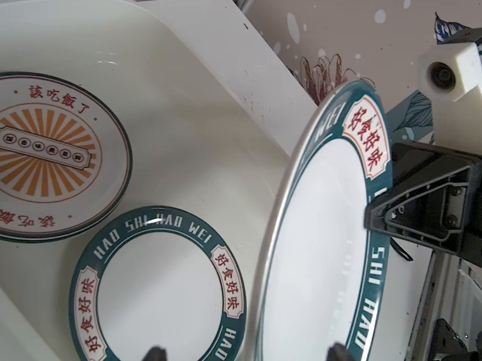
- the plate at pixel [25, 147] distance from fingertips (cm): 34
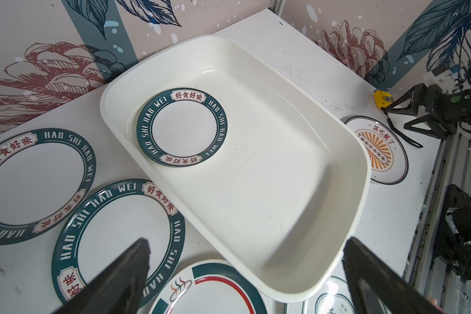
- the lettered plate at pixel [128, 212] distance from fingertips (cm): 32
